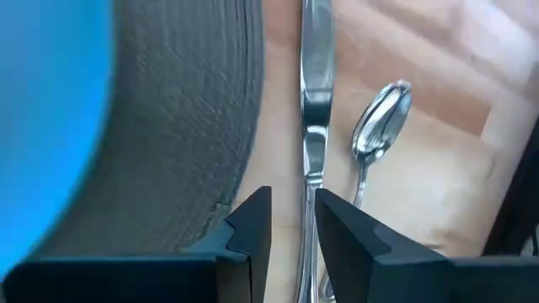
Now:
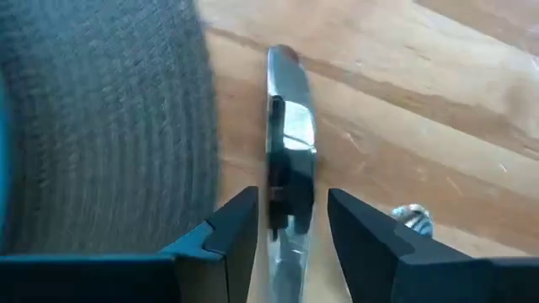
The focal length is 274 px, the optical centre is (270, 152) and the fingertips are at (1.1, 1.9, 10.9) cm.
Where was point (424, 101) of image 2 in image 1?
[399, 13]
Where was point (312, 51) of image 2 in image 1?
out of view
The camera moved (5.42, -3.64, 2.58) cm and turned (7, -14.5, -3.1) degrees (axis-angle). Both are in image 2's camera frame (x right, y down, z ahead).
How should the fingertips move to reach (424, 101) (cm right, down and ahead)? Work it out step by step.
Same point in image 1: (399, 13)
Lens distortion: small
Without the rotation = (399, 13) rotated by (-7, 14.5, 3.1) degrees = (494, 43)
Parallax in x = 494 - 424 = 70 px
Pixels from centre = 494 - 270 = 224 px
Depth = (focal length × move right - pixels from centre × move ahead) / parallax = (274 × 5.42 - 224 × 2.58) / 70 = (1485.08 - 577.92) / 70 = 907.16 / 70 = 13.0 cm
Right of the camera = (x - centre x) × depth / focal length = (424 - 270) × 13.0 / 274 = 7.3 cm
Down from the camera = (y - centre y) × depth / focal length = (101 - 152) × 13.0 / 274 = -2.4 cm
Offset = (right, down, depth) - fingertips = (7.3, -2.4, 13.0) - (1.1, 1.9, 10.9) = (6.2, -4.3, 2.1) cm
Between the fingers? no
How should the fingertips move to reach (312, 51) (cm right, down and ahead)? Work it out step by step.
Same point in image 1: out of view, so can't triangulate
Estimated depth ≈ 11.3 cm
Right of the camera = (x - centre x) × depth / focal length = (312 - 270) × 11.3 / 274 = 1.7 cm
Down from the camera = (y - centre y) × depth / focal length = (51 - 152) × 11.3 / 274 = -4.2 cm
Offset = (right, down, depth) - fingertips = (1.7, -4.2, 11.3) - (1.1, 1.9, 10.9) = (0.6, -6.1, 0.4) cm
Between the fingers? no
